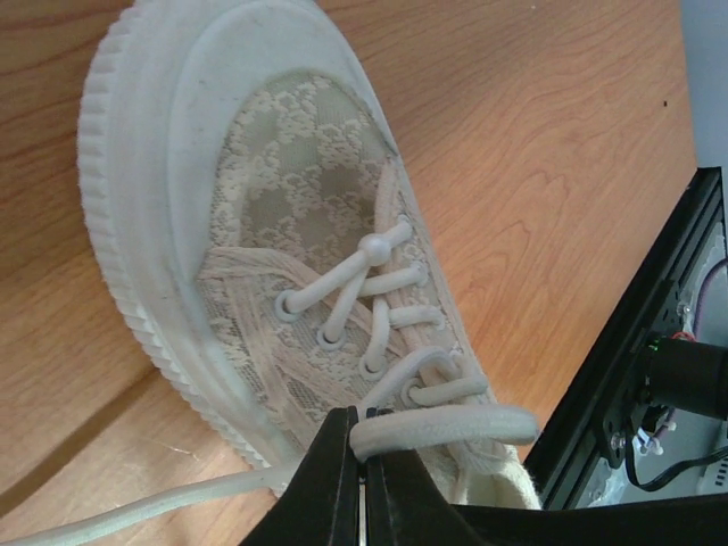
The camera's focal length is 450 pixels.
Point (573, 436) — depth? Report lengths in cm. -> 34.7
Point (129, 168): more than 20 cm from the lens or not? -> no
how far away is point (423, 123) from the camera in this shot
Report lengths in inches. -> 8.6
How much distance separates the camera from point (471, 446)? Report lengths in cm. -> 13.9
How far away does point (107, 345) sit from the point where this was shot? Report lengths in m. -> 0.137
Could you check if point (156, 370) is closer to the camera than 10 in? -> yes
